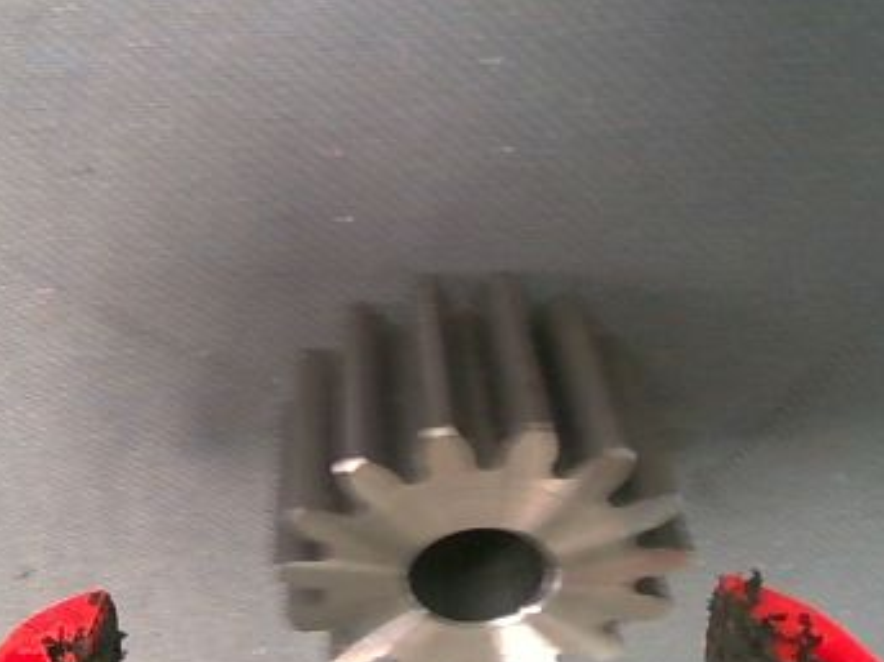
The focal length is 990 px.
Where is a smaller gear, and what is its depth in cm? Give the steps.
Pixel: (483, 495)
Edges: (284, 464), (677, 497)
Span in pixels = √((677 − 284)² + (497 − 464)²) = 394 px
Actual span ≈ 3.8 cm
Distance from the camera = focal length × actual span ÷ span in pixels = 990 × 3.8 ÷ 394 = 9.5 cm
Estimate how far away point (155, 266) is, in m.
0.10
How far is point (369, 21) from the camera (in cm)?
9.0
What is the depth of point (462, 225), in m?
0.10
